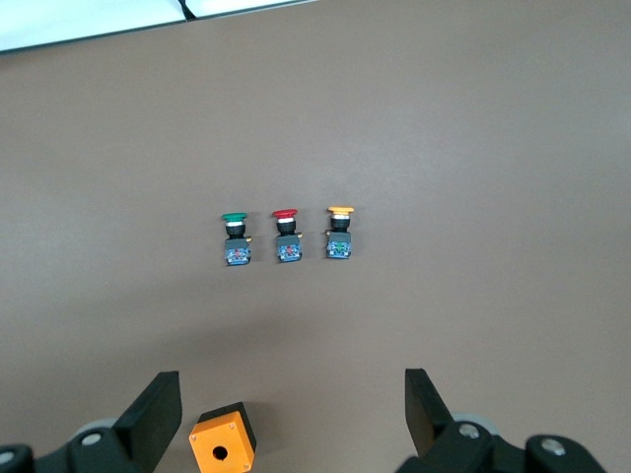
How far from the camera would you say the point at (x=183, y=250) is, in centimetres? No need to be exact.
I'd estimate 60 centimetres.
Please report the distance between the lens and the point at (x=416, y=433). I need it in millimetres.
Depth: 132 millimetres.
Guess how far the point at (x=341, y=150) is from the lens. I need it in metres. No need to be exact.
Roughly 0.59 metres from the viewpoint.
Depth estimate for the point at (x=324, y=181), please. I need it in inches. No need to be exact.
23 inches, roughly.
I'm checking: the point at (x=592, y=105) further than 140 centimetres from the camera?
no
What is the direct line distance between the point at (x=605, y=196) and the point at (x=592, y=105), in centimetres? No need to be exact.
About 14 centimetres.
